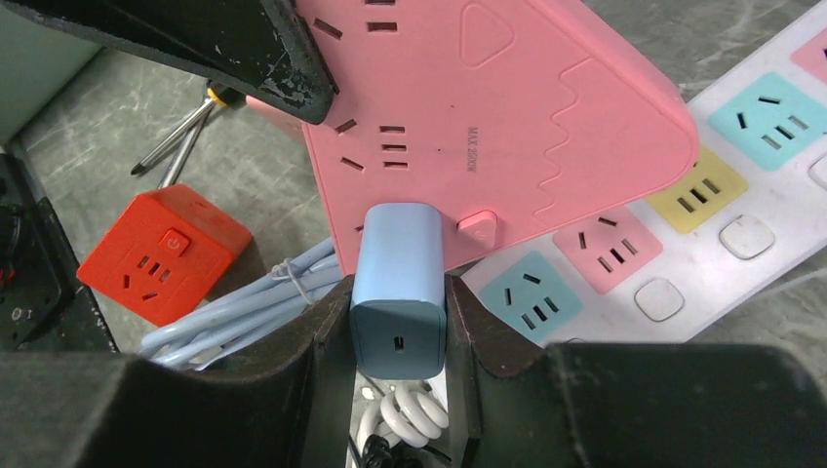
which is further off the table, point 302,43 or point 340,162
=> Point 302,43.
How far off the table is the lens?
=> 227 mm.
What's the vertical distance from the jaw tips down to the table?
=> 89 mm.
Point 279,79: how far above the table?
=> 149 mm.
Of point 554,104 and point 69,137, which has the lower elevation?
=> Point 69,137.
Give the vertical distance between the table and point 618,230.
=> 30 mm.
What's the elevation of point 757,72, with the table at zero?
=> 30 mm.
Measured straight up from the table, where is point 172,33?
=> 164 mm.
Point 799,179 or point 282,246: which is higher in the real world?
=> Point 799,179.
